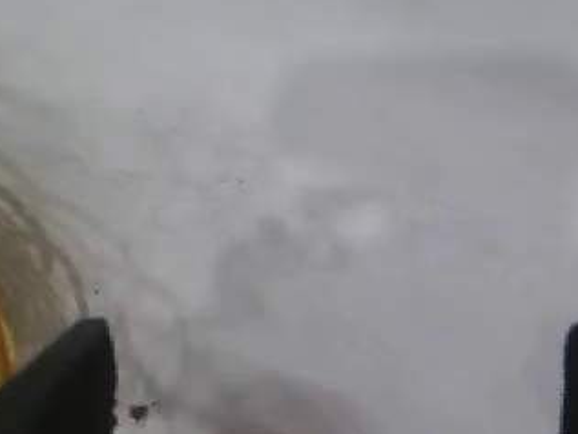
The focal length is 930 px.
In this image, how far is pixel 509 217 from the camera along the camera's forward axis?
0.224 meters

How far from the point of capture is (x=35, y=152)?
0.246 m

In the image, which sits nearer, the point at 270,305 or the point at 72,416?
the point at 72,416

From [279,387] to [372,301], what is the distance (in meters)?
0.031

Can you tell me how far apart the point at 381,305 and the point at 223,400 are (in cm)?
4.6

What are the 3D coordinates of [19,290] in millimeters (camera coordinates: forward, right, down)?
(245, -68, 18)

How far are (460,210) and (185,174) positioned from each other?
70 millimetres

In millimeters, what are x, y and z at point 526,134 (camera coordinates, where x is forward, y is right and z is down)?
(224, 58, -20)

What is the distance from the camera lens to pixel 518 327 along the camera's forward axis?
0.224 meters

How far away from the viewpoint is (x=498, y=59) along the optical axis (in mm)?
225

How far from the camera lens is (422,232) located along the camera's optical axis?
0.228 meters

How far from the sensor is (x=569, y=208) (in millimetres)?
222

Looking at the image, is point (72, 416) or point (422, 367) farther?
point (422, 367)

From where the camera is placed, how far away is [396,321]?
9.02 inches

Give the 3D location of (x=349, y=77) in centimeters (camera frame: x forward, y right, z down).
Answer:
(23.1, 1.5, -3.5)

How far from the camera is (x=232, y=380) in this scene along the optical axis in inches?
9.30

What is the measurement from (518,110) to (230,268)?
0.081 m

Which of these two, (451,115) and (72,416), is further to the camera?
(451,115)

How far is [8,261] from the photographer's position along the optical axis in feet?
0.807

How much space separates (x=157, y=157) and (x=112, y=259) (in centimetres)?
2.8

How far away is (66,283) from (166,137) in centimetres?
4.5
